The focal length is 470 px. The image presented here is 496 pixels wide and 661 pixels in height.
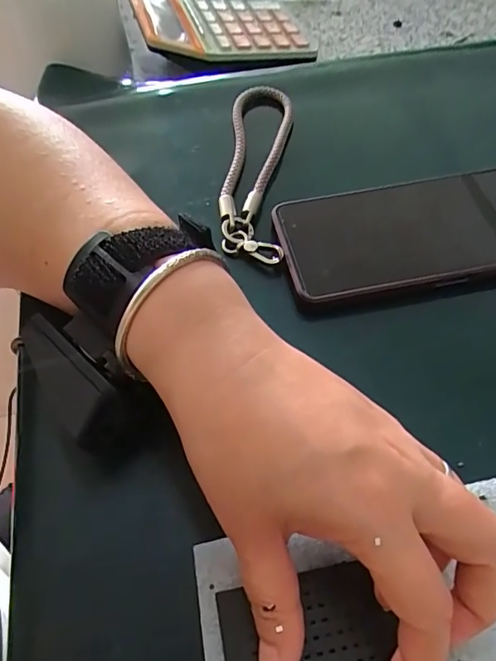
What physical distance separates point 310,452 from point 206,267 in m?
0.084

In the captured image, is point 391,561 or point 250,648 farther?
point 250,648

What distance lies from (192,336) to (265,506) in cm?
6.5

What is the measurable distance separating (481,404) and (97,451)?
34.4 centimetres

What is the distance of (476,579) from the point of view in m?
0.164

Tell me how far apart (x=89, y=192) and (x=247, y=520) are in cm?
15.5

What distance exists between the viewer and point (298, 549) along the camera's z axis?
7.79 inches

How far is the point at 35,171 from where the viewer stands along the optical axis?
0.219 metres

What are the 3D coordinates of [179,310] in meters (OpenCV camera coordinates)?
(-0.026, -0.008, 0.176)

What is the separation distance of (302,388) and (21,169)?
0.551 feet

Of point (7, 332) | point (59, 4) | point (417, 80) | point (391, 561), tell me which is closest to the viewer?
point (391, 561)

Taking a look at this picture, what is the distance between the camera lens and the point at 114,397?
193mm

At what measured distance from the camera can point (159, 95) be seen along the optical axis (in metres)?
0.398

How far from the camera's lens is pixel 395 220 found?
12.96 inches

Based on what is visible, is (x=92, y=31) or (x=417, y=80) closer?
(x=417, y=80)

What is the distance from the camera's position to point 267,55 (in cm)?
47.8

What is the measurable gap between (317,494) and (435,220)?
0.252m

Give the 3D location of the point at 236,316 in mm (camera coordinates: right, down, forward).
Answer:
(-4, -5, 182)

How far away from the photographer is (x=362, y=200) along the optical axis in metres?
0.306

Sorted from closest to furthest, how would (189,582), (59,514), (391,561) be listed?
(391,561) → (59,514) → (189,582)

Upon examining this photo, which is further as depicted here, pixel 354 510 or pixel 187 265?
pixel 187 265

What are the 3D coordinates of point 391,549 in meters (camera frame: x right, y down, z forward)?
(0.046, 0.069, 0.147)

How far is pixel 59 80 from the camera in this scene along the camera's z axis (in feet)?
1.446
